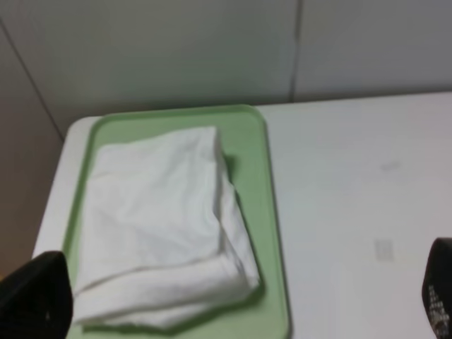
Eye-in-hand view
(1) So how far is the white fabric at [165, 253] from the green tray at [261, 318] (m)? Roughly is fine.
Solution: About 0.12 m
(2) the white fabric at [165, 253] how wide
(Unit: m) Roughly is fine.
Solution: About 0.18 m
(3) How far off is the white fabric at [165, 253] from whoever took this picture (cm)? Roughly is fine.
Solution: About 44 cm
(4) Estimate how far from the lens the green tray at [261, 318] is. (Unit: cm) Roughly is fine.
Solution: About 42 cm
